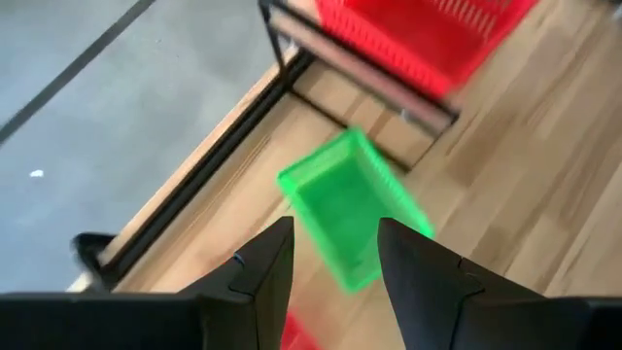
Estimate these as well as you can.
**Question:** Which of the surface at (469, 282) and the green basket at (355, 210) is at the front, depth-wise?
**Answer:** The surface at (469, 282).

**Question:** Which of the surface at (373, 68) and the surface at (129, 61) is at the front, depth-wise?
**Answer:** The surface at (373, 68).

**Question:** Which of the surface at (414, 249) and the surface at (510, 54) is at the front, depth-wise?
**Answer:** The surface at (414, 249).

**Question:** Are the camera and the surface at (420, 157) separated by more than 7 inches?
**Answer:** Yes.

